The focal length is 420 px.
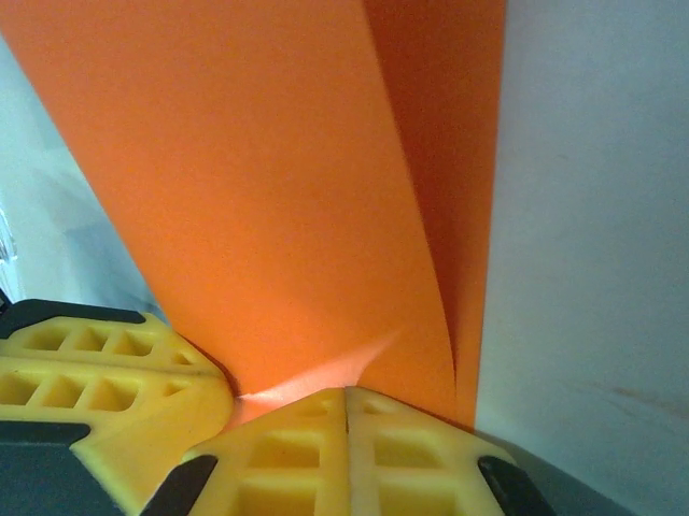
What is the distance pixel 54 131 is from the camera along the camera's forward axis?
6.35 inches

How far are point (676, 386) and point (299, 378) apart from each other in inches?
2.86

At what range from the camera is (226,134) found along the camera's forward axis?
7.6 cm

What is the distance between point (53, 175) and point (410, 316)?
0.180 m

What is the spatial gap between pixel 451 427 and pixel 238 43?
0.236 feet

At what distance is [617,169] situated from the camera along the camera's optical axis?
0.047 metres

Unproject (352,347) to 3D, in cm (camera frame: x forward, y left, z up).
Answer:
(8.3, -0.2, -1.8)

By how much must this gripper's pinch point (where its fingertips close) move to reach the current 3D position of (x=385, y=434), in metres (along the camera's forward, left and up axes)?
(-0.023, -0.006, 0.004)

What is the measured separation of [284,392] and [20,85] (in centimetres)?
16.6

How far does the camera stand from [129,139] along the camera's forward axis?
0.091 m

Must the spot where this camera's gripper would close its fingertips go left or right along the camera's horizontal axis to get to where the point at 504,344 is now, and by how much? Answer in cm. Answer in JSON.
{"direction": "right", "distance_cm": 2.3}

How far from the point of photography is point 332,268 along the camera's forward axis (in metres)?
0.077

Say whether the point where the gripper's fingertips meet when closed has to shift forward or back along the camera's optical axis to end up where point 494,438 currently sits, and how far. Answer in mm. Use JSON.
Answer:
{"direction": "back", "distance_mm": 22}

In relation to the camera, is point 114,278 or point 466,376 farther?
point 114,278

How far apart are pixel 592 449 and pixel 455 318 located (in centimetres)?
2.7

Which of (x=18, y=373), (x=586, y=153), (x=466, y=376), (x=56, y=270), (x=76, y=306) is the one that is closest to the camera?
(x=586, y=153)

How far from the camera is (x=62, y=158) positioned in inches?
6.49

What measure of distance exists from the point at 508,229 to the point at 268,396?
0.276ft

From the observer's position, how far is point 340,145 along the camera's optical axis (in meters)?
0.064

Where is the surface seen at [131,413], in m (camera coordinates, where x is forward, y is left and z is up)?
(0.107, 0.054, -0.040)

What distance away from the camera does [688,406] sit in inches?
1.98

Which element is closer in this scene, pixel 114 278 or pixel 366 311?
pixel 366 311

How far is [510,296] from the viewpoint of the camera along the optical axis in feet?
0.198

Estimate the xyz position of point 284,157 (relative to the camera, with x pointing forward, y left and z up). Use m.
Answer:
(0.071, 0.010, 0.017)

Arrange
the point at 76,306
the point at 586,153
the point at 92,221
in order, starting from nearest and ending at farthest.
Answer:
the point at 586,153
the point at 76,306
the point at 92,221

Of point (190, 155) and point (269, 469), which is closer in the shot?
point (269, 469)

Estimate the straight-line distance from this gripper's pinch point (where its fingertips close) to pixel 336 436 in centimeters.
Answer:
2.5
